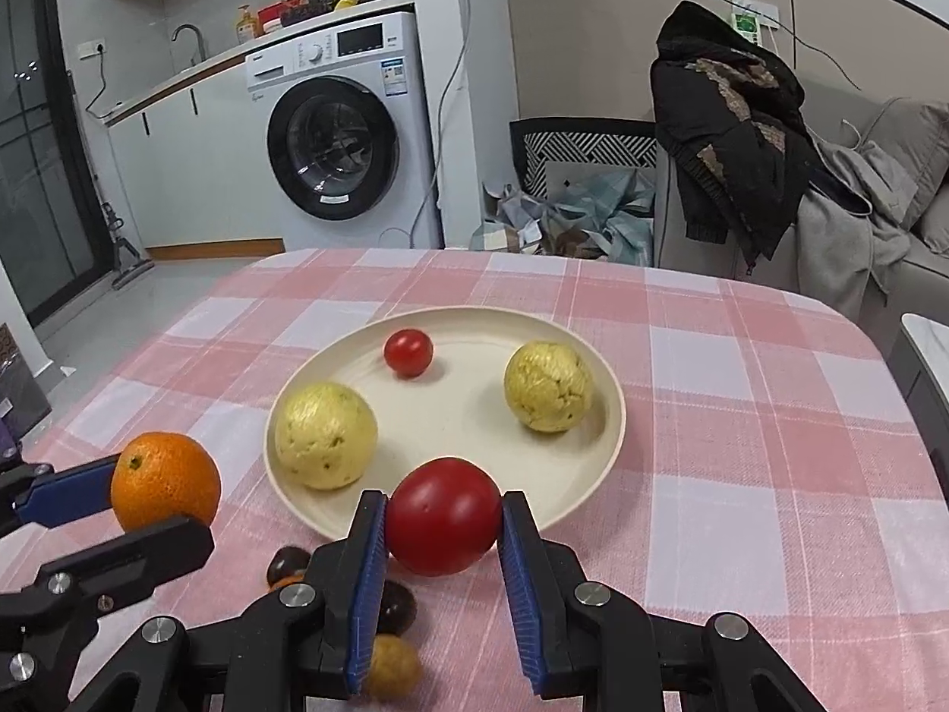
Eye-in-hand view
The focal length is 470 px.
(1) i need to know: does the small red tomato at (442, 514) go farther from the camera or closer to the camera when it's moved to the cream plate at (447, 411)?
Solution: Farther
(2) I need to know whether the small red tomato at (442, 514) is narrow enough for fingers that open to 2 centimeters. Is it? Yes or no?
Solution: No
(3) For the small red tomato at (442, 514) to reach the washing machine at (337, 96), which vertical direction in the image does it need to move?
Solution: Up
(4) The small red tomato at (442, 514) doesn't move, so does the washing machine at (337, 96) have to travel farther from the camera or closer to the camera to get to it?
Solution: Closer
